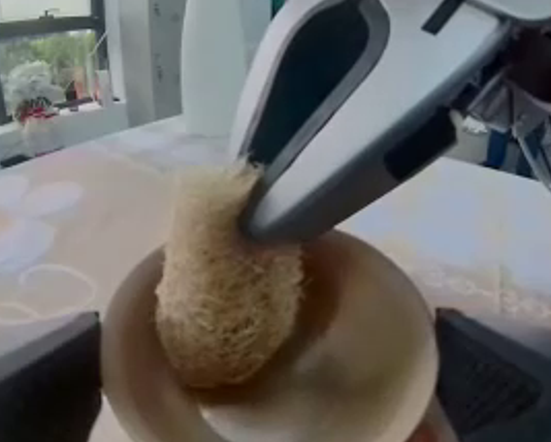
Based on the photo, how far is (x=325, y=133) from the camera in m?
0.095

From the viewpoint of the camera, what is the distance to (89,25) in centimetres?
199.8

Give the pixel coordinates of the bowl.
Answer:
[339,405]

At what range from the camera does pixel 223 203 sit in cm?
11.0

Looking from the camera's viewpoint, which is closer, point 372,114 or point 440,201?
point 372,114

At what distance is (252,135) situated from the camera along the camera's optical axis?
116 mm

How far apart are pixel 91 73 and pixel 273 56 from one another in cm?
274.1

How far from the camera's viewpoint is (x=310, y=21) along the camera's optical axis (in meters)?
0.103

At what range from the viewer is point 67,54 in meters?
1.977

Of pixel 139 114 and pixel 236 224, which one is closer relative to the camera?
pixel 236 224

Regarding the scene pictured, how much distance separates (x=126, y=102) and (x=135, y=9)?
2.464 ft

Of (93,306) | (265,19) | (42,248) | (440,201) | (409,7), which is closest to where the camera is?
(409,7)

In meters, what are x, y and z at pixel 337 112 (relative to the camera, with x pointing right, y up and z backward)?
(0.020, 0.034, -0.093)

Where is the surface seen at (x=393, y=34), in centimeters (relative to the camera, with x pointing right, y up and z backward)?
(3.9, 5.9, -8.4)

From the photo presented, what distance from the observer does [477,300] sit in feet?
0.567

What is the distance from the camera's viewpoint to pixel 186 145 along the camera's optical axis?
381mm

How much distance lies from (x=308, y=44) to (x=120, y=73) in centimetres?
264.5

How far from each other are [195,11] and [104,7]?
8.467 ft
